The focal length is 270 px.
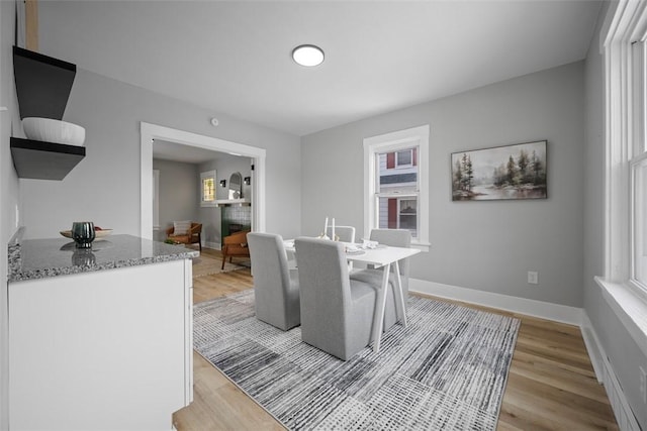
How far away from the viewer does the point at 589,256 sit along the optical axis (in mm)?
2178

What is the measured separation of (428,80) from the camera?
2801mm

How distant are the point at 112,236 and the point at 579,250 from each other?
3966 mm

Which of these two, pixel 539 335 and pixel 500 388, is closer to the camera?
pixel 500 388

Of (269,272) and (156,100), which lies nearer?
(269,272)

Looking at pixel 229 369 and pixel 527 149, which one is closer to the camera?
pixel 229 369

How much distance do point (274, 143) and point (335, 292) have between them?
323cm

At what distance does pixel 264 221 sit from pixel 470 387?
11.0 feet

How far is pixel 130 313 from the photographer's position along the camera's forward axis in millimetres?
1095

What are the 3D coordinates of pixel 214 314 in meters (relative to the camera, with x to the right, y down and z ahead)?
(-1.11, 1.02, 2.75)

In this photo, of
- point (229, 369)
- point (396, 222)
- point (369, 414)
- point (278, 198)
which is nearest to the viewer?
point (369, 414)

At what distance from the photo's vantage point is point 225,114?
12.3 feet

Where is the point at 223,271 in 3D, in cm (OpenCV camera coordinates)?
(-175, 98, 472)

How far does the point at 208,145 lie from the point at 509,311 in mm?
4034

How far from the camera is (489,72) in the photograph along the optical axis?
8.69 feet

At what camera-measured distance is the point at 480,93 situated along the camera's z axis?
296cm

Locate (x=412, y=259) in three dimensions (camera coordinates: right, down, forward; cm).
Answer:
(119, 59, 356)

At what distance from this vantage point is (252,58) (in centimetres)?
241

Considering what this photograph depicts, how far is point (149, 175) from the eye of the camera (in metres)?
3.02

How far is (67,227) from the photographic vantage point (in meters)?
2.50

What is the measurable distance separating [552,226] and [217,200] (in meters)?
6.80

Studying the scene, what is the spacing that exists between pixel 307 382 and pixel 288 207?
3259 millimetres

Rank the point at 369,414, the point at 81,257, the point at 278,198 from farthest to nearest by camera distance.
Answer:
1. the point at 278,198
2. the point at 369,414
3. the point at 81,257
